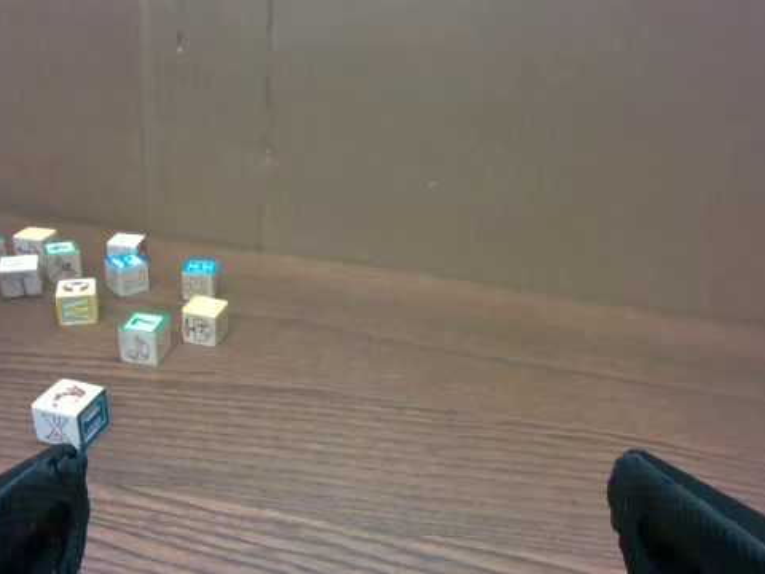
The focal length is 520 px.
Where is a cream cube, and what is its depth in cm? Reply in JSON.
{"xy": [203, 316], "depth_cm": 43.2}
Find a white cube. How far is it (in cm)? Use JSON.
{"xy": [19, 265], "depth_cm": 47.0}
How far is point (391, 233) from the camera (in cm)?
61.9
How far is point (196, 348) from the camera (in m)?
0.440
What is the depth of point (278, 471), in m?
0.331
